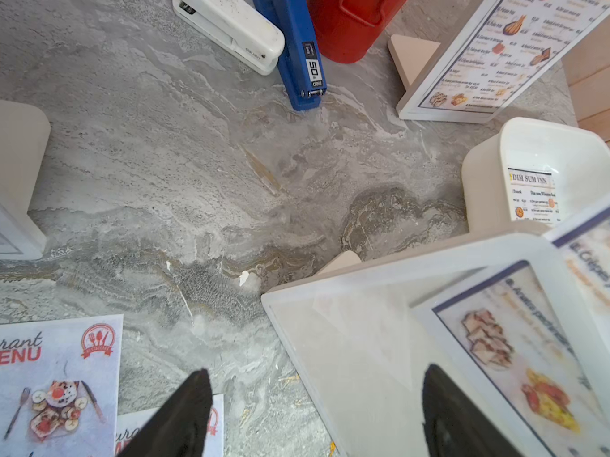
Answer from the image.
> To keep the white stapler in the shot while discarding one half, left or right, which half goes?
right
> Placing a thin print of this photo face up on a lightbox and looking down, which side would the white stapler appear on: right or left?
left
